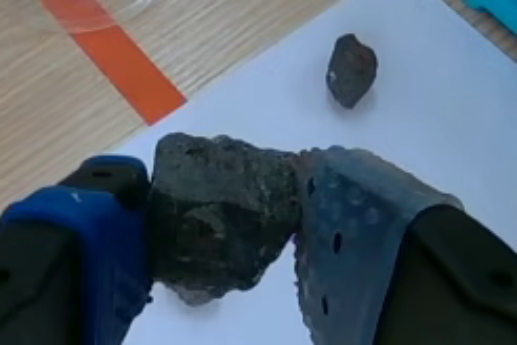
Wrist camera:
The grey mineral chunk at [223, 209] — how wide is it in reality? Use a full sentence. The real-world width of the grey mineral chunk at [223, 209] is close to 0.9 inches.
Along the viewing direction, how far away is the grey mineral chunk at [223, 209]? Use a full sentence. The camera depth at the grey mineral chunk at [223, 209] is 5.0 inches.
